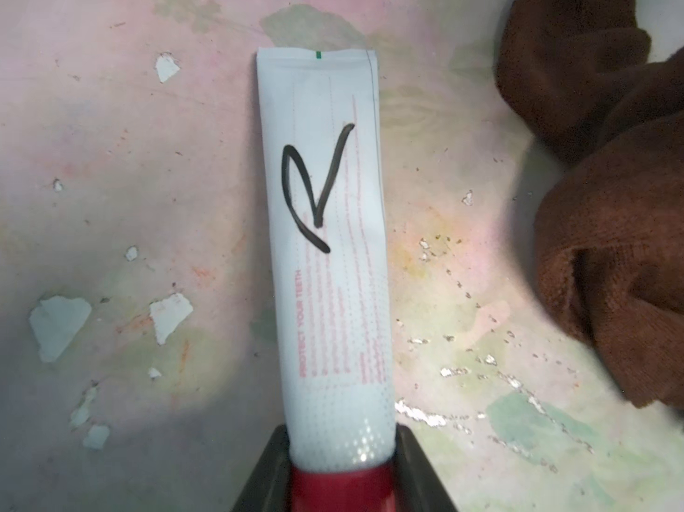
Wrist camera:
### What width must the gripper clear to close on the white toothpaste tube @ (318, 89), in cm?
3.9

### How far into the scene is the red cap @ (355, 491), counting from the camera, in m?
0.078

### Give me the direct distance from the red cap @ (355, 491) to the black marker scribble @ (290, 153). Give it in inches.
3.9

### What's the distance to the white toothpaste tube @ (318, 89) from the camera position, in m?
0.128

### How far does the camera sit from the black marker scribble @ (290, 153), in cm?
11.6

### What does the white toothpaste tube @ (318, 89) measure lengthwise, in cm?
14.3

